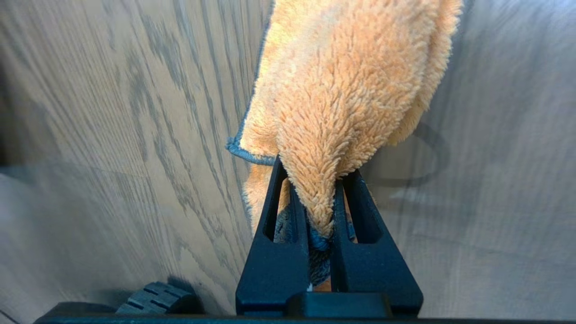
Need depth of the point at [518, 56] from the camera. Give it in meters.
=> 0.143 meters.
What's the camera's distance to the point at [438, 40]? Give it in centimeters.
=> 9.7 centimeters.
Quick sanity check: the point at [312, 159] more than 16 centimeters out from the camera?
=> Nope.
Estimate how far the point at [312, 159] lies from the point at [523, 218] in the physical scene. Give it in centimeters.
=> 17.5 centimeters.
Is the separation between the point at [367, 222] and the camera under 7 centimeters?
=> Nope.
